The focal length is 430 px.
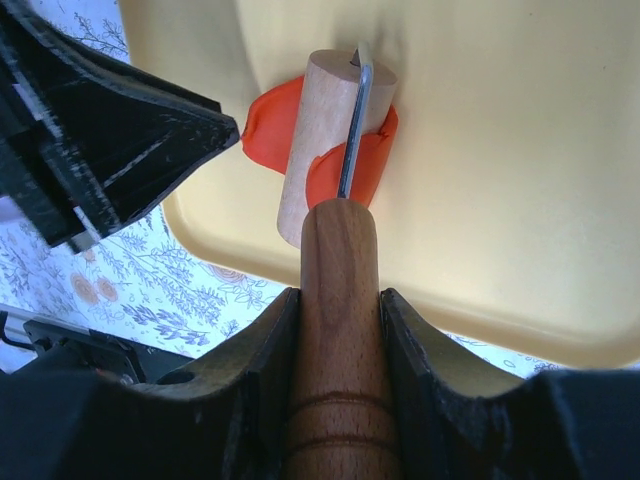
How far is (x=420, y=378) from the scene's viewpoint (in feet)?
0.257

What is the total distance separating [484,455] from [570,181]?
0.570ft

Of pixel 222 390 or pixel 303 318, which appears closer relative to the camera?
pixel 222 390

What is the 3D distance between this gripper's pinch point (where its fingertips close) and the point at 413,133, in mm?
107

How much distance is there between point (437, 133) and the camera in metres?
0.210

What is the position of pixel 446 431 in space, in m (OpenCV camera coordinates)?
(0.018, 0.028, 0.061)

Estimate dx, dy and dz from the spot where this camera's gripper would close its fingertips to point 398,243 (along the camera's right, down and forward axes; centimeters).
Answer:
(3.8, -1.8, 9.9)

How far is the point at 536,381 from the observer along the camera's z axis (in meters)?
0.039

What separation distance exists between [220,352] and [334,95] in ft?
0.411

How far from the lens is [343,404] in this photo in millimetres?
101

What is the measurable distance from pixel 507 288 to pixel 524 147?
7.7 centimetres

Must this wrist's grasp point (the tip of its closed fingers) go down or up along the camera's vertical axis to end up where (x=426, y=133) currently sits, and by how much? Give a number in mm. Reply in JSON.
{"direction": "up", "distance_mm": 73}

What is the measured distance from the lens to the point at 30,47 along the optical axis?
142mm

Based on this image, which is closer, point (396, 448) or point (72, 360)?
point (396, 448)

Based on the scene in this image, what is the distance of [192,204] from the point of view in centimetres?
31.9

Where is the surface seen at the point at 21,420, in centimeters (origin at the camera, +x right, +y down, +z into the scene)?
(-2.2, 1.4, 3.3)

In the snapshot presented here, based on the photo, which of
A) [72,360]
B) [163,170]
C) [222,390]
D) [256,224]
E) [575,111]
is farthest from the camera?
[72,360]

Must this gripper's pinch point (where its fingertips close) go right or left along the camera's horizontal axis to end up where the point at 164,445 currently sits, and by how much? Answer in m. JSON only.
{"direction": "left", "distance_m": 0.025}

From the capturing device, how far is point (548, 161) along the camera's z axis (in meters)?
0.190

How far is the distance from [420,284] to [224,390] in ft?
0.663

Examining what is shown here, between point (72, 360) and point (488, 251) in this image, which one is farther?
point (72, 360)

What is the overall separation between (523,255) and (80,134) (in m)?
0.206

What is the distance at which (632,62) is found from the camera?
161 millimetres

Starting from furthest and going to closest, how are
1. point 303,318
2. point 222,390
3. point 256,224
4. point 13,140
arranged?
1. point 256,224
2. point 13,140
3. point 303,318
4. point 222,390

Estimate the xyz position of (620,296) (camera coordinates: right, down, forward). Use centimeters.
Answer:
(14.5, 2.7, 19.9)

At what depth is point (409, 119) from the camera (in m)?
0.213

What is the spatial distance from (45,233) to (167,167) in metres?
0.058
